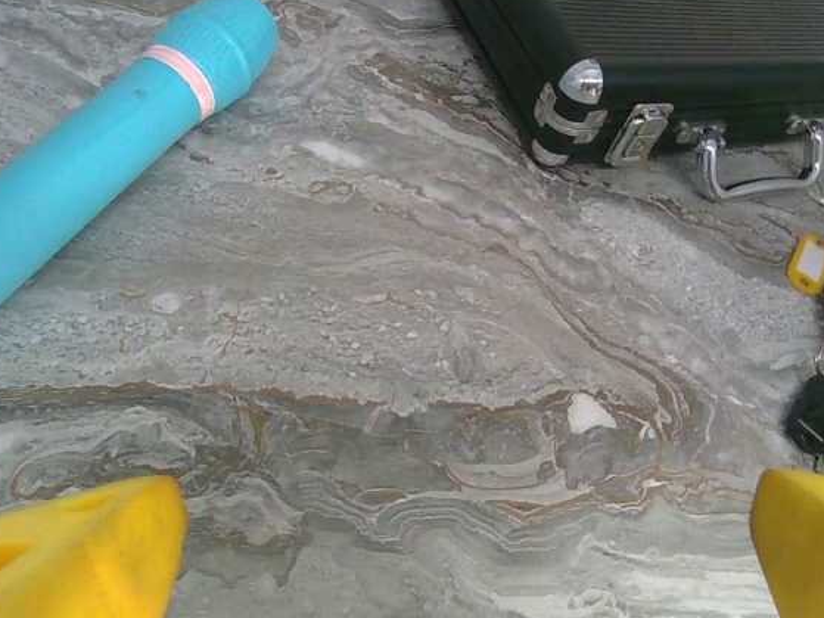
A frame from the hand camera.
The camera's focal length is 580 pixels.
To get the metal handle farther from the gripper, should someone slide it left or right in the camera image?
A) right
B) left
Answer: A
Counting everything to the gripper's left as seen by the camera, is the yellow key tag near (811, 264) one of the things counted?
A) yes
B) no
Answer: B
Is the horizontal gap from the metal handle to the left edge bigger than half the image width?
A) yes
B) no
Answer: A
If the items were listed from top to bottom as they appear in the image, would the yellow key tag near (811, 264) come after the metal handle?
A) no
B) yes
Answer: B
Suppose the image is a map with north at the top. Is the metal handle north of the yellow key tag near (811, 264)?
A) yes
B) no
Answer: A
